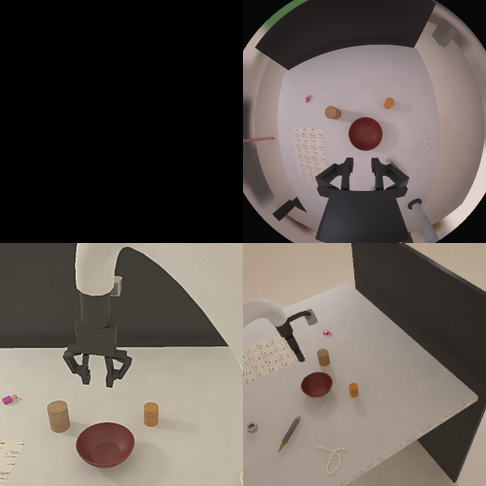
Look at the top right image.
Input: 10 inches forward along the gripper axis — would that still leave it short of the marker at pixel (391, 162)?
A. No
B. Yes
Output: A
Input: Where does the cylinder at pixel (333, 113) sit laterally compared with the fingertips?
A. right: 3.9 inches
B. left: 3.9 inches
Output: B
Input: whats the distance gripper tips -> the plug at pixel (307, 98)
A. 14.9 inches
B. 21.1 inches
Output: A
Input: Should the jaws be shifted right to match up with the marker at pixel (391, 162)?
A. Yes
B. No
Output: A
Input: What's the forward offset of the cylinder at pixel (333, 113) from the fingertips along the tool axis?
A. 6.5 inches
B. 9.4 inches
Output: A
